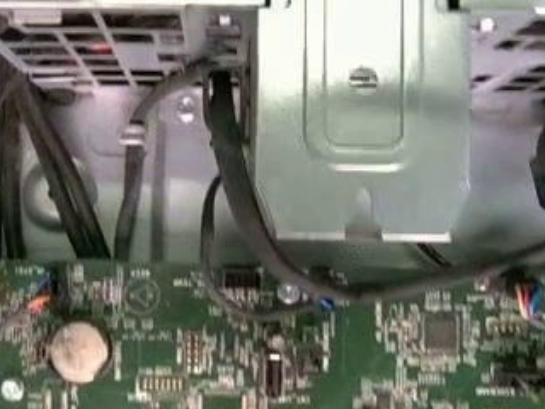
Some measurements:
Given 15 inches, is the coin battery nearer the camera than that? Write 1 for yes and 0 for no.
1
What is the distance between the camera and the surface at (150, 186)? Report lengths in inches. Number only.
9.7
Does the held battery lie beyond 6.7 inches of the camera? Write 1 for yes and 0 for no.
Not in view
Is it more than 5 inches from the camera to the surface at (314, 360)? Write 1 for yes and 0 for no.
1
